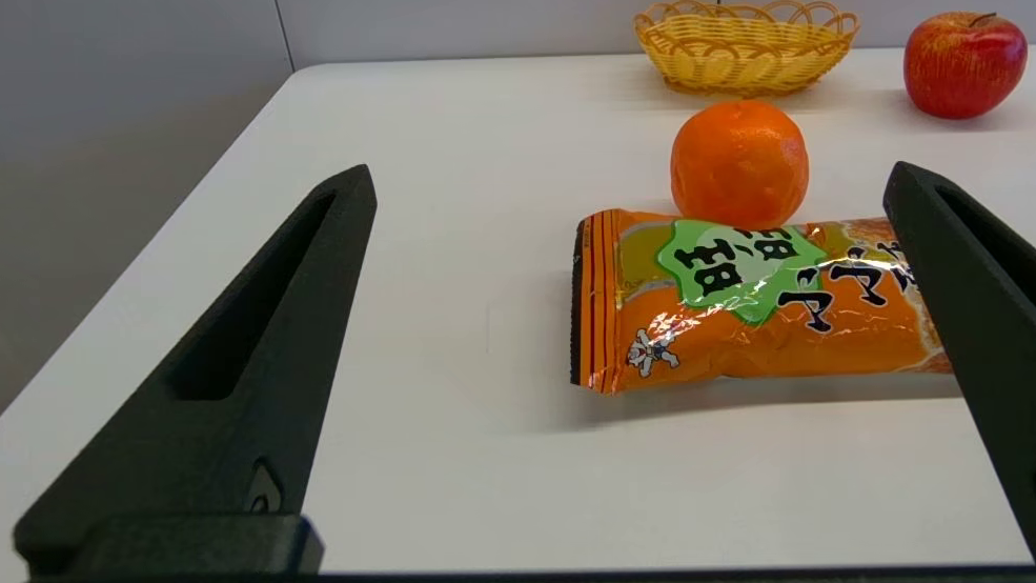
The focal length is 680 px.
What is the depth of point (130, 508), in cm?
6.1
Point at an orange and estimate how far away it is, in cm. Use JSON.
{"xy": [737, 161], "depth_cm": 34.8}
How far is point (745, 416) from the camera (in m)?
0.29
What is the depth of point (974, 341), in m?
0.10
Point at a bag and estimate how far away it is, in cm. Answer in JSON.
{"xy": [758, 303], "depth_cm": 28.2}
